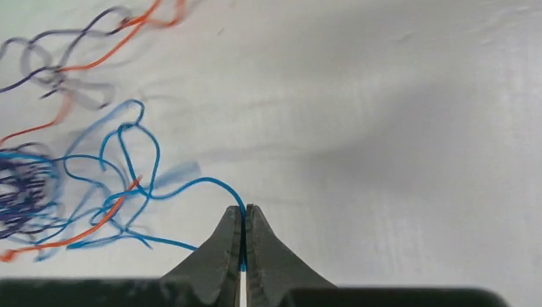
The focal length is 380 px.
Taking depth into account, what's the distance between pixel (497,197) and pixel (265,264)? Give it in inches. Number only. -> 5.5
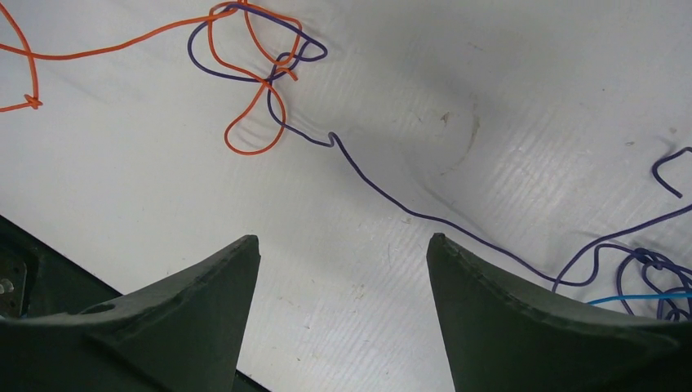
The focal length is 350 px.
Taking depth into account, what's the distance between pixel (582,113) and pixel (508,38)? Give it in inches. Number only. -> 2.0
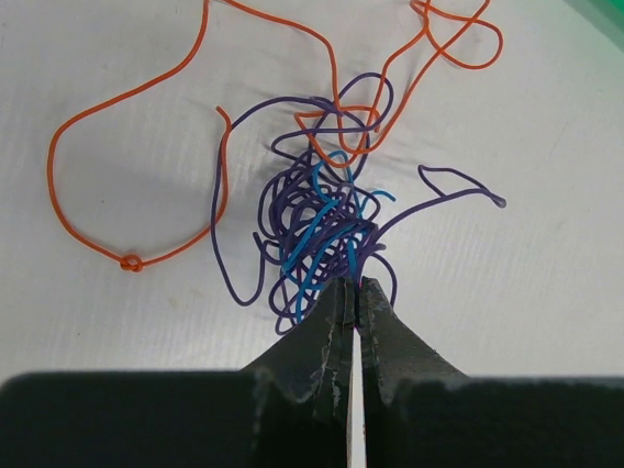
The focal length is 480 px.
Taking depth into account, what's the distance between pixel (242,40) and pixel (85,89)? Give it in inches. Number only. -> 2.6
